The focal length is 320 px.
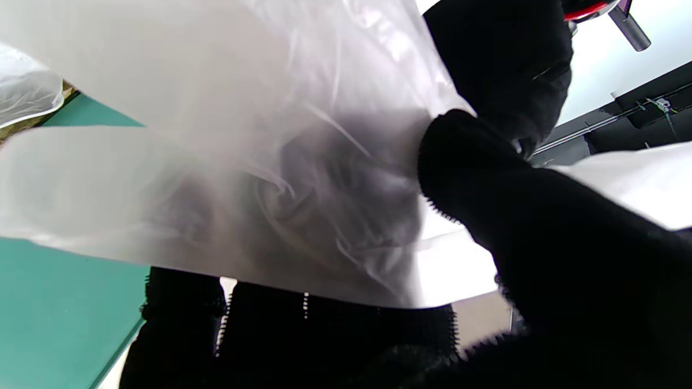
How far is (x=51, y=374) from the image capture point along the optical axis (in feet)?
0.655

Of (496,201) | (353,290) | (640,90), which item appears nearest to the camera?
(496,201)

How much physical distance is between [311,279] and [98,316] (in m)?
0.206

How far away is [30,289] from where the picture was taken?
20.0cm

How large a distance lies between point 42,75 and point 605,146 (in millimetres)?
3508

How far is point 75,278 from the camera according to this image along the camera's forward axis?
211mm

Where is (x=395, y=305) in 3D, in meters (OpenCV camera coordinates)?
(0.015, 0.033, 0.095)

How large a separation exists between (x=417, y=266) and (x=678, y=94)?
11.012 ft

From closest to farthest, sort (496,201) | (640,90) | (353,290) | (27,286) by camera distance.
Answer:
1. (496,201)
2. (353,290)
3. (27,286)
4. (640,90)

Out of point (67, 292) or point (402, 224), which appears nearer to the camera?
point (402, 224)

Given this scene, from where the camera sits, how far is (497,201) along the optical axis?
0.066 metres

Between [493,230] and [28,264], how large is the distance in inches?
11.09

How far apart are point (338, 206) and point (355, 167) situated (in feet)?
0.043

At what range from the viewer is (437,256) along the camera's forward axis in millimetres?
103

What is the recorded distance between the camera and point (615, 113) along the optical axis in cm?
271.3

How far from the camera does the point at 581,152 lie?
2.774 metres

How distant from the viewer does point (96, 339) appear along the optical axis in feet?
0.686

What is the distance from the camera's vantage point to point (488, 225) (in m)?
0.067

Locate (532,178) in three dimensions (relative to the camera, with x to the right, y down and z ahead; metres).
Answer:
(0.038, -0.003, 0.065)

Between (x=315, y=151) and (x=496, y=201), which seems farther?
(x=315, y=151)

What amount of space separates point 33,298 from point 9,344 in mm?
31

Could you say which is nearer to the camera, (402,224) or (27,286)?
(402,224)

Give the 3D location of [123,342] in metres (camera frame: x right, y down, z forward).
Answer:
(-0.156, 0.103, 0.214)
